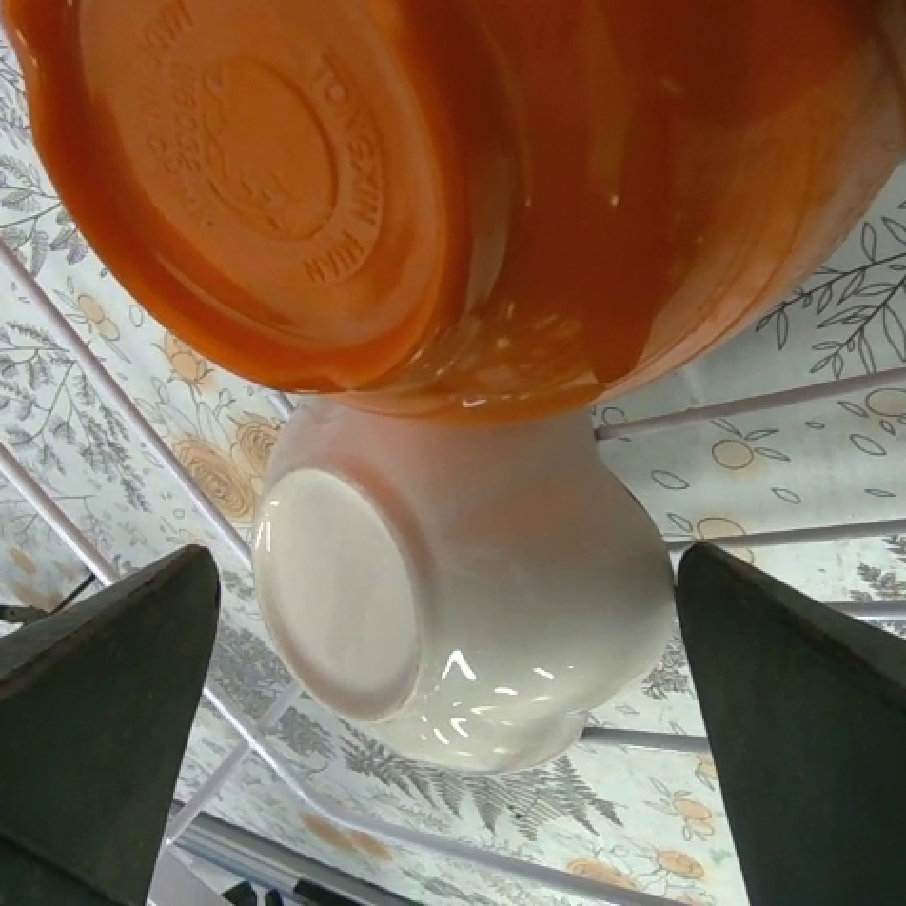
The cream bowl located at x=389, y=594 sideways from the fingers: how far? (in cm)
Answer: left 1.0
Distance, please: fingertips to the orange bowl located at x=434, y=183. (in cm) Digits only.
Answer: 8.9
